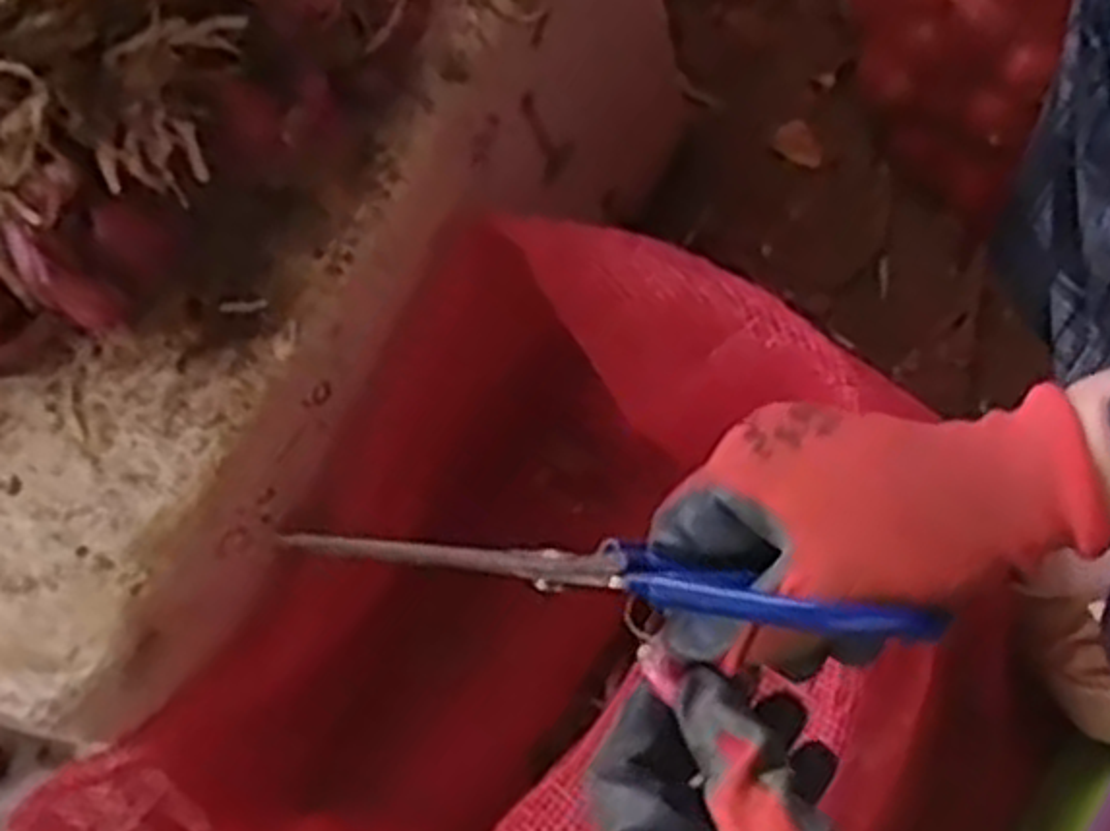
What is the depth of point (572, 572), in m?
0.373
